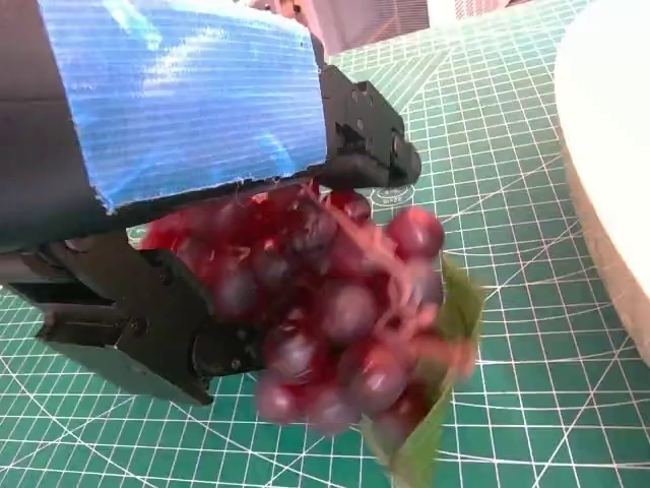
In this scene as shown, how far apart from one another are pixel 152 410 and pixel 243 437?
4.3 cm

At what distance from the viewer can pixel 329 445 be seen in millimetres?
127

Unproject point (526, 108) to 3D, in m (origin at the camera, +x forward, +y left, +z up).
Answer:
(0.213, -0.109, 0.074)

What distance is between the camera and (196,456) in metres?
0.14

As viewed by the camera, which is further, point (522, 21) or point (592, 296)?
point (522, 21)

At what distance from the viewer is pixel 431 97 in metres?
0.25

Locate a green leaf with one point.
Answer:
(437, 432)

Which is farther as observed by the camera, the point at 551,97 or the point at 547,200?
the point at 551,97

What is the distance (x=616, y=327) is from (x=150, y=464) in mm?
164

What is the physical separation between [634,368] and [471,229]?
2.91 inches

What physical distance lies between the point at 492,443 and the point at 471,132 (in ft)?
0.52

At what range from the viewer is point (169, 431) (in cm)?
14.8

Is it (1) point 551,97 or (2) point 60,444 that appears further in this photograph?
(1) point 551,97

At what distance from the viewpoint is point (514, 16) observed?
28.7 centimetres

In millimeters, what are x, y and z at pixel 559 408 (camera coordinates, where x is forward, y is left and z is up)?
(115, -68, -47)

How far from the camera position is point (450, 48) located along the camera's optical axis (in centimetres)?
28.4

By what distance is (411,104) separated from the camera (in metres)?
0.25

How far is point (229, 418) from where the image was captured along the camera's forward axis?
144 mm
